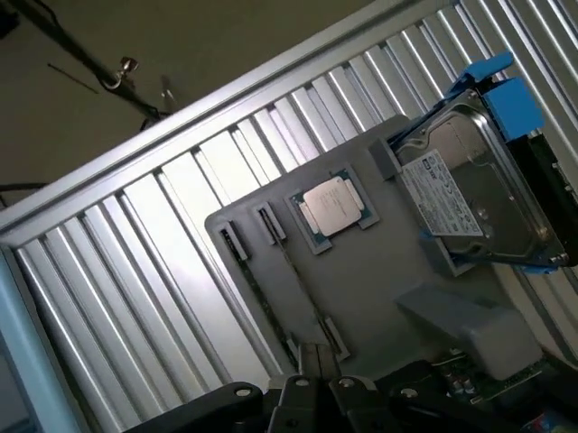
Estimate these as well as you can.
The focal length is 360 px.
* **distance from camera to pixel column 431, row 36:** 333 mm
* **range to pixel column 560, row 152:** 332 mm
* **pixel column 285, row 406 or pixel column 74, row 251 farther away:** pixel column 74, row 251
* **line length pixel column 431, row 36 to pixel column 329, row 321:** 280 mm
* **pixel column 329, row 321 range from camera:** 291 mm
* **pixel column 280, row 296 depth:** 312 mm
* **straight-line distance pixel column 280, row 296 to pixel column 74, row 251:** 192 mm
